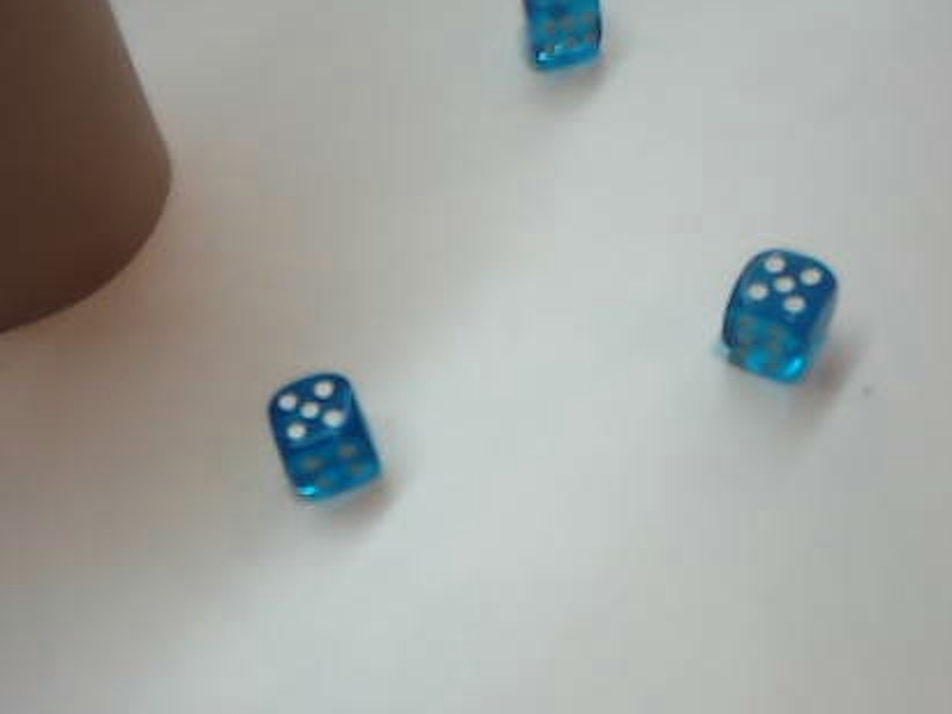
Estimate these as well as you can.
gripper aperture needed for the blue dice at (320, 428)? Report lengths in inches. 0.5 inches
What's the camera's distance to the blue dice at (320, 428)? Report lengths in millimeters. 132 millimeters
